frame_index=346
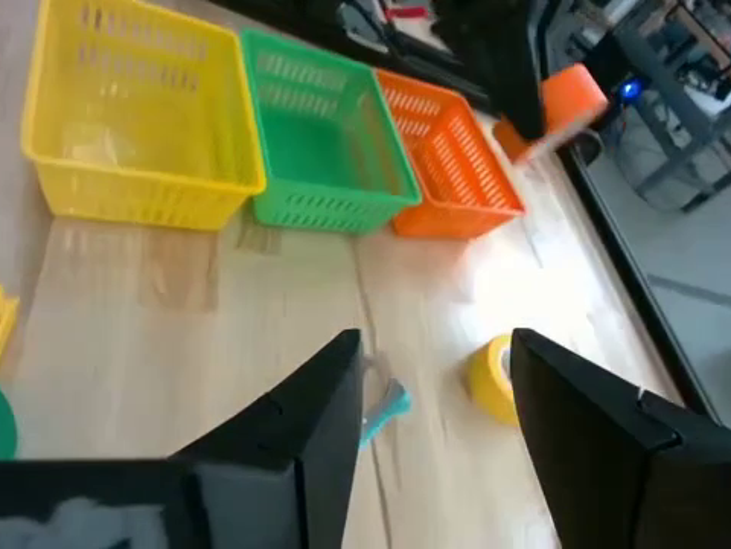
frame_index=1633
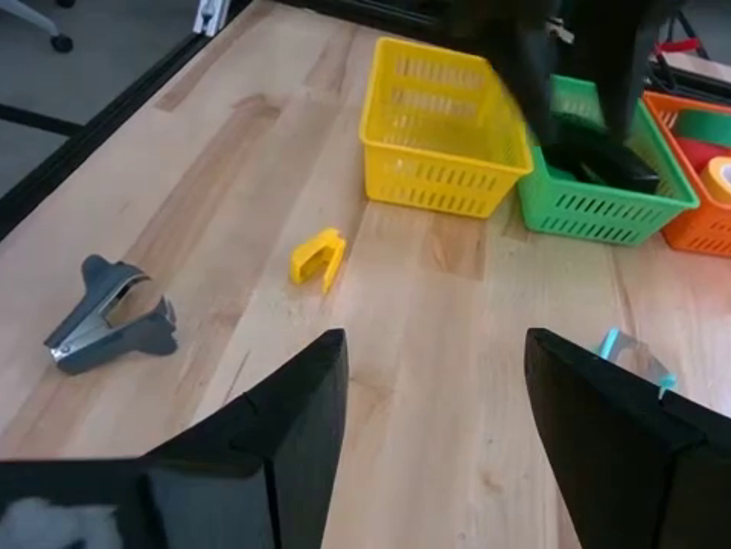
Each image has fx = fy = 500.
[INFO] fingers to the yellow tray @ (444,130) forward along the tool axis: 34.5 cm.
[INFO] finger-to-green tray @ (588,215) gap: 26.2 cm.
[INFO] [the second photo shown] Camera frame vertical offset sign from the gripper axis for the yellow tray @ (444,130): Up.
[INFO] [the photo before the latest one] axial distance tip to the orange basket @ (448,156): 39.6 cm.
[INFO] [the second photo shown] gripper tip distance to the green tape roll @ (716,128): 39.3 cm.
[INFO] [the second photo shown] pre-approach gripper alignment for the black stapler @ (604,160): Right: 13.8 cm, up: 0.3 cm.
